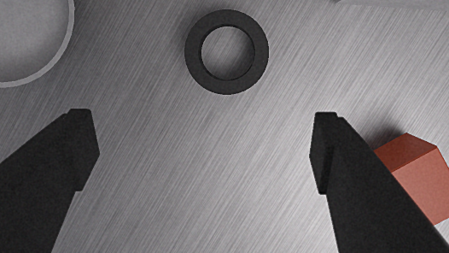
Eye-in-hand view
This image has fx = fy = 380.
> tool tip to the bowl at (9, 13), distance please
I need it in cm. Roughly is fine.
17 cm
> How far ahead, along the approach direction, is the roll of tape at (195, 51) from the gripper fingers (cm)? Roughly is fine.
9 cm
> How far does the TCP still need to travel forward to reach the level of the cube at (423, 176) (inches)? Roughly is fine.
2 in
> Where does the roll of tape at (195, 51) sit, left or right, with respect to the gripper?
left
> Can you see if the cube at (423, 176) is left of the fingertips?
no
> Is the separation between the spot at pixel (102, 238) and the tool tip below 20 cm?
yes
